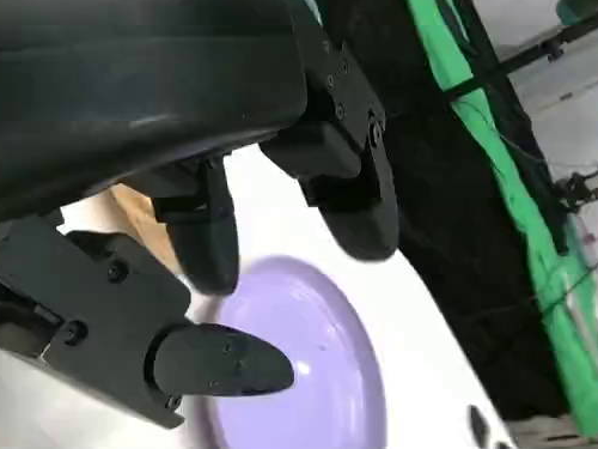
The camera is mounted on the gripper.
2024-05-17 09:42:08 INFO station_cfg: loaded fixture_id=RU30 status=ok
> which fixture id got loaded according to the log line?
The log line shows fixture id RU30.
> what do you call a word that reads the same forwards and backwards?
A word that reads the same both ways is called a palindrome.
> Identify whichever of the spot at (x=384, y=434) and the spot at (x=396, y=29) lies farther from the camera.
The spot at (x=396, y=29).
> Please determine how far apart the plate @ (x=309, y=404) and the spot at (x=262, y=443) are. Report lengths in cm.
Approx. 6.1 centimeters.
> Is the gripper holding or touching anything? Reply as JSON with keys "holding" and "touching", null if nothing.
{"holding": null, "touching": null}
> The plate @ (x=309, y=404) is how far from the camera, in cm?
Approx. 35.7 centimeters.
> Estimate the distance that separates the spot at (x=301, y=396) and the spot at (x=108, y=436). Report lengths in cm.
Approx. 15.4 centimeters.
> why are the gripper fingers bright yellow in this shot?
They aren't yellow, the gripper fingers are dark grey or black.
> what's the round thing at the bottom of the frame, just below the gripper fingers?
a light purple plate
